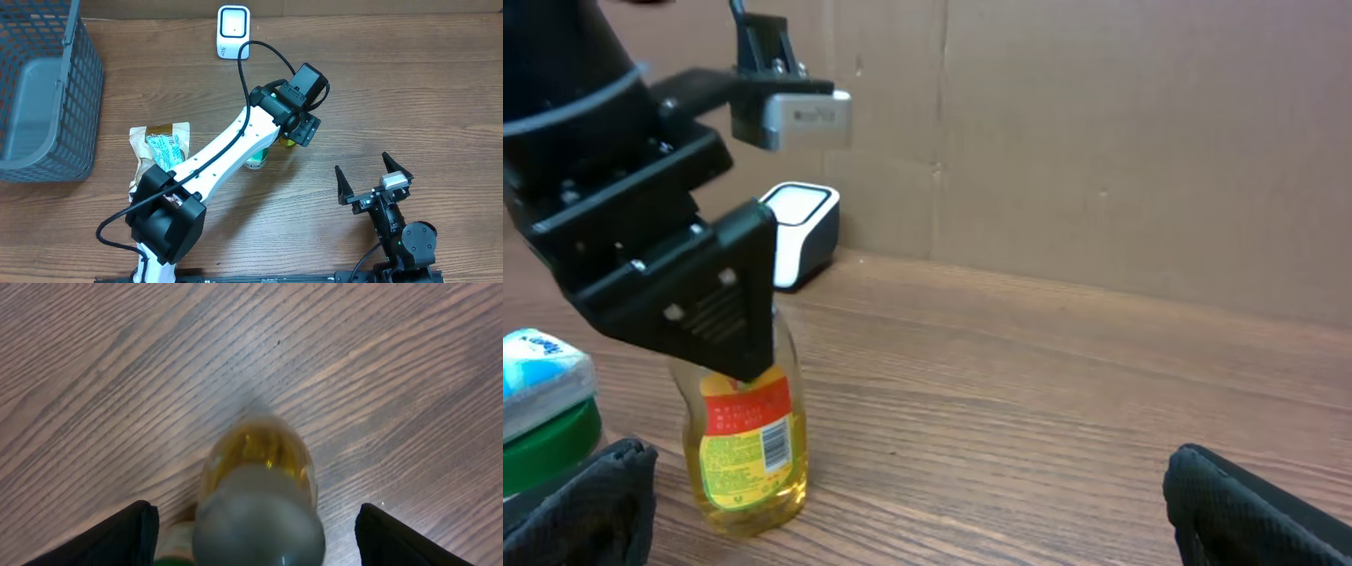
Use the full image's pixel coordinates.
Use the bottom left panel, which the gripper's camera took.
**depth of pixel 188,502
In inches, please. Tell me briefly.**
Pixel 188,502 sits 8.7 inches from the camera.

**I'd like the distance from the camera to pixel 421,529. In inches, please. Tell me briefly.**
In camera coordinates, pixel 421,529 has a depth of 8.6 inches.

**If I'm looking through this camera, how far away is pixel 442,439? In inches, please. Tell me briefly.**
Relative to the camera, pixel 442,439 sits at a depth of 8.5 inches.

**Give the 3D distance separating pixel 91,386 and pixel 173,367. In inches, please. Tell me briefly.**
Taking depth into account, pixel 91,386 and pixel 173,367 are 2.9 inches apart.

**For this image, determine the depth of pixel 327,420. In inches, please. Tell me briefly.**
Pixel 327,420 sits 8.5 inches from the camera.

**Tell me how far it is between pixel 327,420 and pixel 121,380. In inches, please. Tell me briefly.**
As the crow flies, pixel 327,420 to pixel 121,380 is 7.0 inches.

